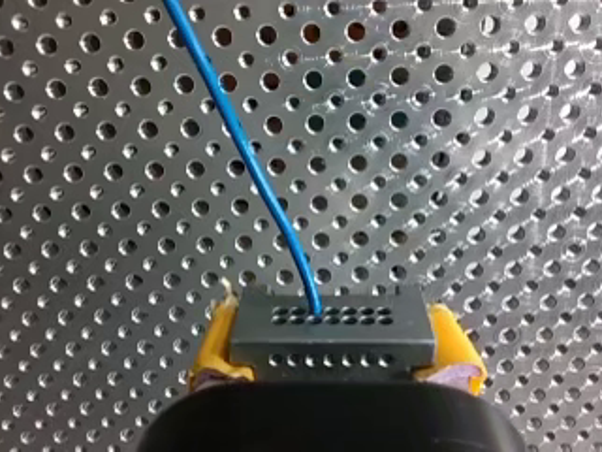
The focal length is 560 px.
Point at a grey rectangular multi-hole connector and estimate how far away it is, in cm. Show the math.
Location: (328, 326)
Edges: (232, 332), (433, 332)
Apparent size = 433 - 232 = 201 px
Actual size: about 4.1 cm
Distance from the camera = focal length * actual size / apparent size = 560 * 4.1 / 201 = 11.4 cm
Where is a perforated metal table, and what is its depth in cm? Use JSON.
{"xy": [533, 189], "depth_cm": 28.4}
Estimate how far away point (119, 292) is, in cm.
30.6
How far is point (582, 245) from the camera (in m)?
0.294
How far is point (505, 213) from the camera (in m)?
0.289
